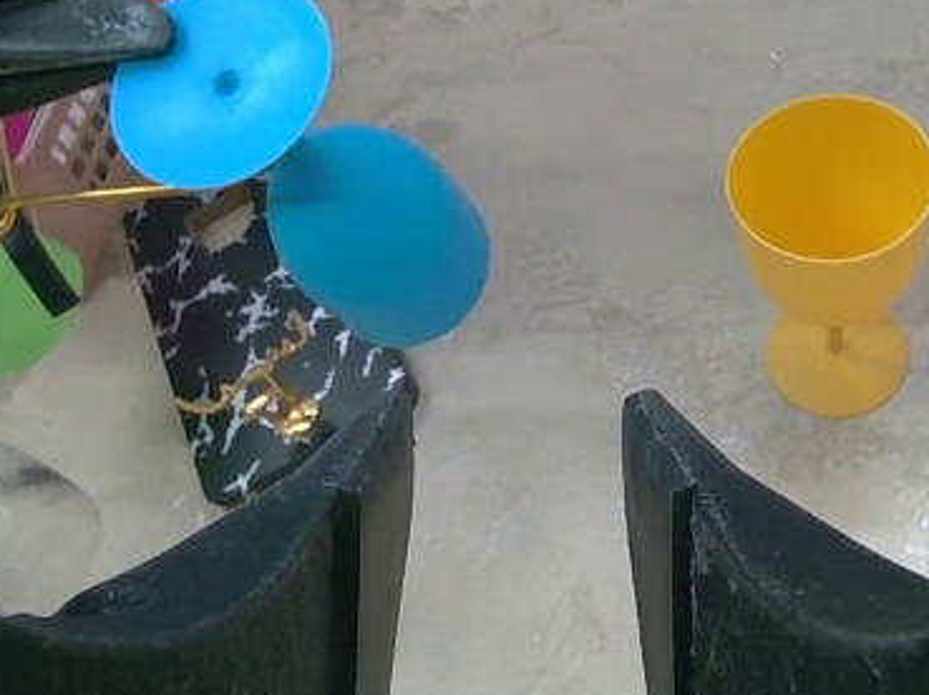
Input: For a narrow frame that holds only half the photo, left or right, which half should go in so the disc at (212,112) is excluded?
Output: Right
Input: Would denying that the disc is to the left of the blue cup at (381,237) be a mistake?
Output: Yes
